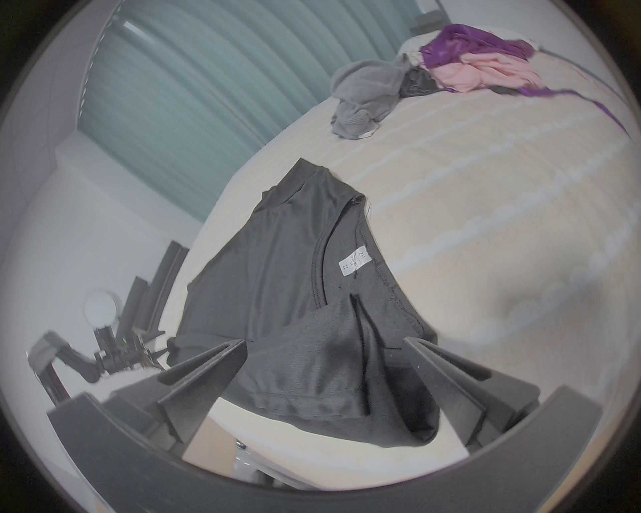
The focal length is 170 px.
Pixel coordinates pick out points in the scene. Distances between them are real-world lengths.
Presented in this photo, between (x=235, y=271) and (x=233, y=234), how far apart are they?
16.8 centimetres

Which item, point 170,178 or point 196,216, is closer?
point 170,178

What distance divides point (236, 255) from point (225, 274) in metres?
0.047

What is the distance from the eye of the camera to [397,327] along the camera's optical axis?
4.54 inches

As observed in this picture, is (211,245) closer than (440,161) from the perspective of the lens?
No

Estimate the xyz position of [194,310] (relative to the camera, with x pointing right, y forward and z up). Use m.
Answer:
(-0.329, 0.383, -0.142)

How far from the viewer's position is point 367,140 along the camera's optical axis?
269mm

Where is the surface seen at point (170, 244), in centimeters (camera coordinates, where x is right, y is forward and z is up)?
(-196.9, 183.1, 15.3)

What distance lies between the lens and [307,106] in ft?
3.718

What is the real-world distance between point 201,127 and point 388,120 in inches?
72.18

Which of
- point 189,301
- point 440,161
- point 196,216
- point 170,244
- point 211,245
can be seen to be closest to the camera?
point 440,161

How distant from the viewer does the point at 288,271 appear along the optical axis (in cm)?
22.0

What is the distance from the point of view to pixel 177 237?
1989mm

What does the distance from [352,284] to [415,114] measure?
12.51 inches

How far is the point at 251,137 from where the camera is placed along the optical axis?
52.91 inches

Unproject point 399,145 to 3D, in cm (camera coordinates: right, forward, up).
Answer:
(11.6, 21.3, 16.1)

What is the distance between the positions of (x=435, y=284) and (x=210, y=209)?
8.723ft

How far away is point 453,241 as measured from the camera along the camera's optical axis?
0.388ft

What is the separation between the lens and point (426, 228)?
139 millimetres

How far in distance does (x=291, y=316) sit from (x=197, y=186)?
7.741 feet

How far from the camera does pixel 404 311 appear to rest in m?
0.118

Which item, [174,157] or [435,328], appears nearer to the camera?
[435,328]

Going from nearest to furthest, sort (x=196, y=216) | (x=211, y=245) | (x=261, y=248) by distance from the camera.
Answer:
(x=261, y=248) < (x=211, y=245) < (x=196, y=216)
